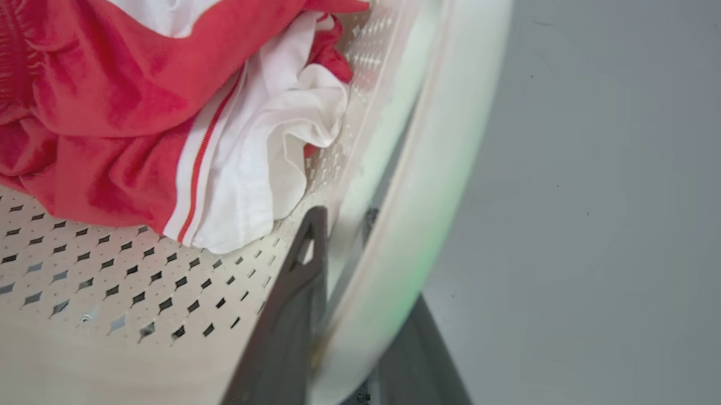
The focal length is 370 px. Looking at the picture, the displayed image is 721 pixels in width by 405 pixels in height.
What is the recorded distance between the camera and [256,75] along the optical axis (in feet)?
0.58

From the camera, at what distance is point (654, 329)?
434 millimetres

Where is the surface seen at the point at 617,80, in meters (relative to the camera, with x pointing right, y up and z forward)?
(0.285, 0.136, 0.414)

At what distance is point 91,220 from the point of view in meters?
0.19

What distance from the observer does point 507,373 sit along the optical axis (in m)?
0.42

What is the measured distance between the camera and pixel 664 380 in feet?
1.42

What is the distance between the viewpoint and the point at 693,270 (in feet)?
1.41

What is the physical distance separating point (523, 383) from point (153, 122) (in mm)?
456

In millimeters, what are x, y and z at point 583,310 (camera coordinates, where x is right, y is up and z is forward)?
(251, -122, 425)

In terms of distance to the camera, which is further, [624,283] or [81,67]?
[624,283]

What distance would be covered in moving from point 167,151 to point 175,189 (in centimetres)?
2.0

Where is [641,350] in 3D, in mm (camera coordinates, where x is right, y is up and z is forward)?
(326, -172, 436)

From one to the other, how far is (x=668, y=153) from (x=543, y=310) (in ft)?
0.77

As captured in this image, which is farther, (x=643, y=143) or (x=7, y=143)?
(x=643, y=143)

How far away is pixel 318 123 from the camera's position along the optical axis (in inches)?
6.76

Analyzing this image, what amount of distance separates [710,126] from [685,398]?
0.32 meters

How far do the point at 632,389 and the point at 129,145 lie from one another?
1.853ft

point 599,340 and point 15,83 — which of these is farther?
point 599,340

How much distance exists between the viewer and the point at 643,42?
1.335ft

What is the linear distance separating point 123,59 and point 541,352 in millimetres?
476

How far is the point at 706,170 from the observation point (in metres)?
0.43
